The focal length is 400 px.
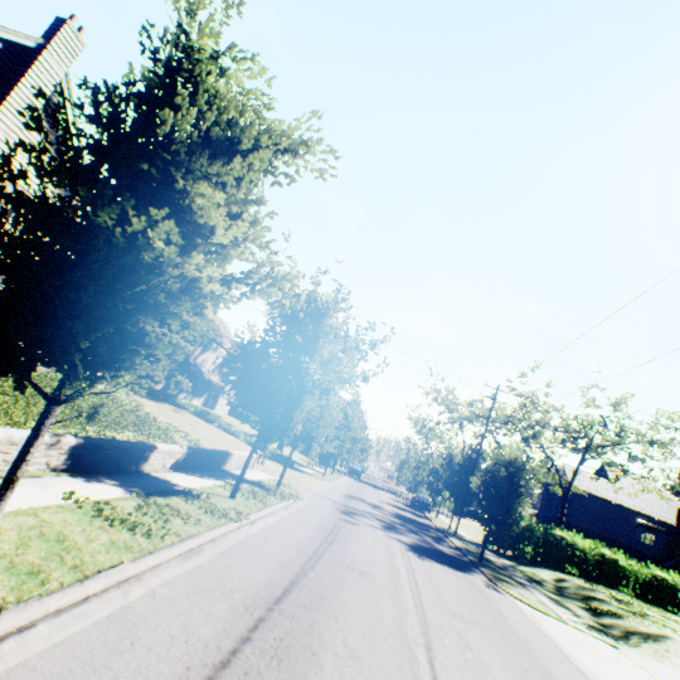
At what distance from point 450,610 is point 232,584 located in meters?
6.36

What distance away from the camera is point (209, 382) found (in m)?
46.6

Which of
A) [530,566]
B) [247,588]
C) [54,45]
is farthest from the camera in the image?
[530,566]

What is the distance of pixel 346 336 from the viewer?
158 feet

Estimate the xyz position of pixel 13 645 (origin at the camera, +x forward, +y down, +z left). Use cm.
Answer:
(374, 276, 295)

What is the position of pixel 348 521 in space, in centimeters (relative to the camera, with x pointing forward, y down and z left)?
(1736, 787, -37)

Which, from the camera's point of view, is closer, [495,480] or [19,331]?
[19,331]

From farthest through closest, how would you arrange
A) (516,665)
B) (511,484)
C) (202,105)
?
(511,484) → (516,665) → (202,105)

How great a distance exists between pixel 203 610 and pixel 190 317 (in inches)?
158

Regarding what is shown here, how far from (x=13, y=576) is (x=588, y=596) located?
26928mm

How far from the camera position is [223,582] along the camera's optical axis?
263 inches

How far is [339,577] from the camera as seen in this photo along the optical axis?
928 cm

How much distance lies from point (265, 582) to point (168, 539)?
1899 mm

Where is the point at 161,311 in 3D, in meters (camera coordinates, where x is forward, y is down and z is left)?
(4.87, -0.33, 2.11)

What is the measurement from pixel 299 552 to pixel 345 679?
5059 mm

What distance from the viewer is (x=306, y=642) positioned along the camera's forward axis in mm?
5749

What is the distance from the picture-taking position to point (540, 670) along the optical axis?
8272 mm

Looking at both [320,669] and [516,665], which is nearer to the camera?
[320,669]

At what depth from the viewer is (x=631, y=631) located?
53.7 ft

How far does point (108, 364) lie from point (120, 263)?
1.30 m

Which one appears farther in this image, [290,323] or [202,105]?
[290,323]

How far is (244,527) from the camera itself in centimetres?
1044

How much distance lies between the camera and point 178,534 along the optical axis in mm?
7597
